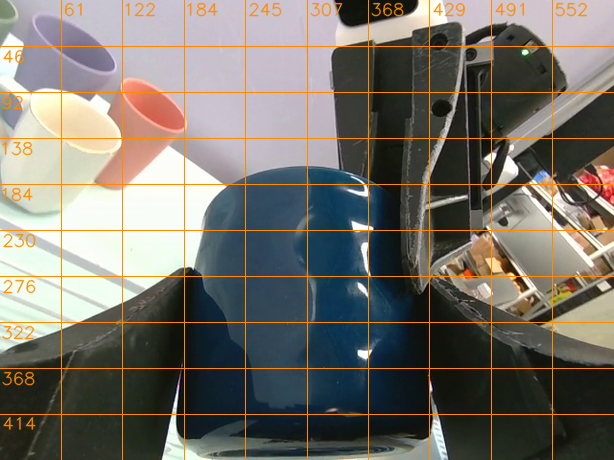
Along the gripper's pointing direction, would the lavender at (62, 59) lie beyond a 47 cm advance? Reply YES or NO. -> NO
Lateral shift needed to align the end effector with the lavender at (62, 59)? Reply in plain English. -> I need to move sideways to line up with the lavender at (62, 59), and the move is 25.4 cm left.
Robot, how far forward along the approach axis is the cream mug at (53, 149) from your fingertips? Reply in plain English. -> In the pointing direction, the distance still to close between the jaws and the cream mug at (53, 149) is 19.2 cm.
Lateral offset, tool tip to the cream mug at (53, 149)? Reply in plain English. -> The TCP must translate sideways to align with the cream mug at (53, 149), by 23.0 cm left.
